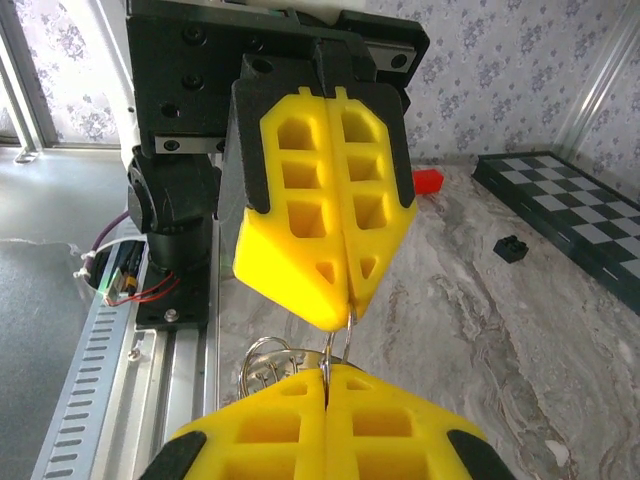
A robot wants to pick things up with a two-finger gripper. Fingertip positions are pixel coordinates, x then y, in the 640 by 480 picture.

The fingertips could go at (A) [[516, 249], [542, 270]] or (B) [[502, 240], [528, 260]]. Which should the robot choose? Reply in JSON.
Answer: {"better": "B", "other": "finger_hits_object"}

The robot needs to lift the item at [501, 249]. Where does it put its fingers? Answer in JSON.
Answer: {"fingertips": [[488, 252], [532, 254]]}

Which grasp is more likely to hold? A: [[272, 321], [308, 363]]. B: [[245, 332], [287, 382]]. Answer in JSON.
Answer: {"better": "B", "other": "slips"}

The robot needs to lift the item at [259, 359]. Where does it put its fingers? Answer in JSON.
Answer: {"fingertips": [[244, 330], [279, 390]]}

